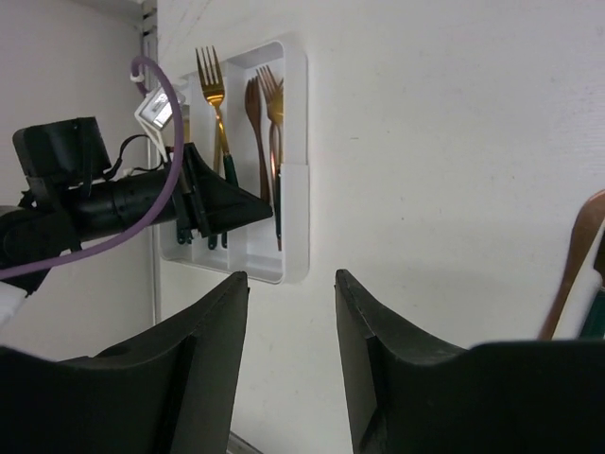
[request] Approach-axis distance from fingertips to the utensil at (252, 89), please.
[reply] 348 millimetres
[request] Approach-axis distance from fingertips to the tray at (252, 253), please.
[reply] 210 millimetres
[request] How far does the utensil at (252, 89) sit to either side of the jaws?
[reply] 57 millimetres left
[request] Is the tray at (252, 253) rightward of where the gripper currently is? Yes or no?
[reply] no
